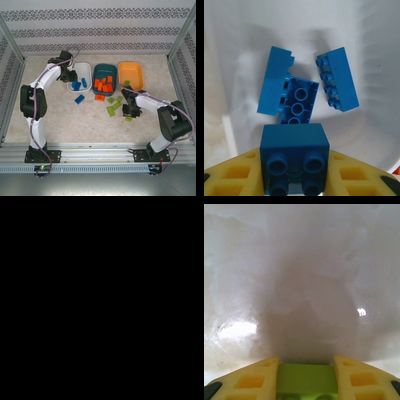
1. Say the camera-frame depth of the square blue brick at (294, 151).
7.3 cm
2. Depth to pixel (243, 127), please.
15.7 cm
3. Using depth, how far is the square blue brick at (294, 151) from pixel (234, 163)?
2.8 cm
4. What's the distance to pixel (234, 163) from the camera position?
7.1 cm
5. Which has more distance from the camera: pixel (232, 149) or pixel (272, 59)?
pixel (272, 59)
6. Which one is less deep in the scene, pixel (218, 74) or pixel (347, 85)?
pixel (218, 74)
